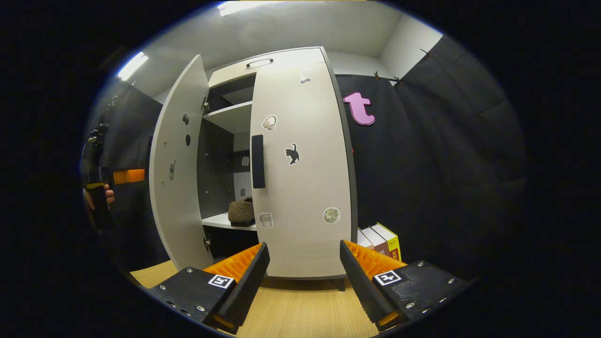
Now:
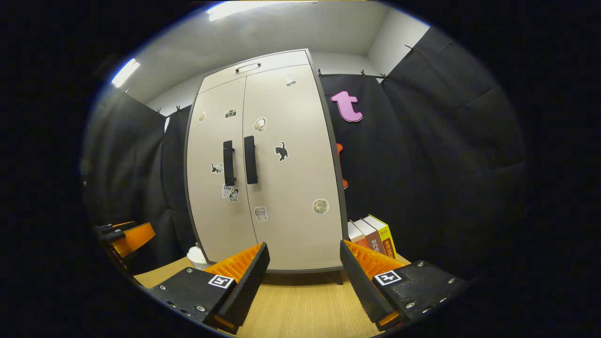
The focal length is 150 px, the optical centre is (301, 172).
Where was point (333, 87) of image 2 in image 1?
[346, 88]
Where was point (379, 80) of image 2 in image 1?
[393, 83]
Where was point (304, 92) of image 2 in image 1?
[318, 90]
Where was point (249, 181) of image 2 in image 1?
[255, 185]
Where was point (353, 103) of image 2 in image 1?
[366, 105]
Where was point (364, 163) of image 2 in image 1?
[375, 168]
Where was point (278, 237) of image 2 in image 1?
[283, 245]
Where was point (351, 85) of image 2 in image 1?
[364, 86]
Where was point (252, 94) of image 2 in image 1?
[263, 90]
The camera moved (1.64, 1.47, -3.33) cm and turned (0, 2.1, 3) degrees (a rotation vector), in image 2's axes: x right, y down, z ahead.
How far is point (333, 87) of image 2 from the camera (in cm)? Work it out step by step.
Same point in image 1: (346, 88)
Lens distortion: too large to triangulate
Depth ≈ 95.4 cm
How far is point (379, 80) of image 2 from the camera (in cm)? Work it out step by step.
Same point in image 1: (393, 83)
Lens distortion: too large to triangulate
Depth ≈ 98.5 cm
